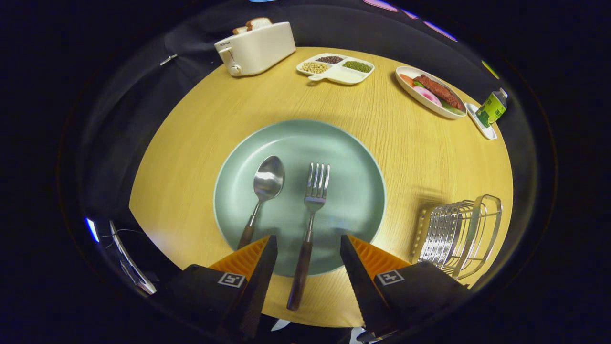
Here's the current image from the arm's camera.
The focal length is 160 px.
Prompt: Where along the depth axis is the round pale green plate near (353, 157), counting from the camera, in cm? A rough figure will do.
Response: Approximately 19 centimeters.

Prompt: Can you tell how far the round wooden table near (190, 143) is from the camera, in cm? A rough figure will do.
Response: 24 centimeters, roughly.

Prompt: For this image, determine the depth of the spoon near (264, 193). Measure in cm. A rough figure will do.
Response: Around 18 centimeters.

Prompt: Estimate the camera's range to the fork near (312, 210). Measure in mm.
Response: Looks like 176 millimeters.

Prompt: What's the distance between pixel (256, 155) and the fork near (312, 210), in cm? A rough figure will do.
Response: Close to 11 centimeters.

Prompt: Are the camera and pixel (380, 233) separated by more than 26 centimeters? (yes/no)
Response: No.

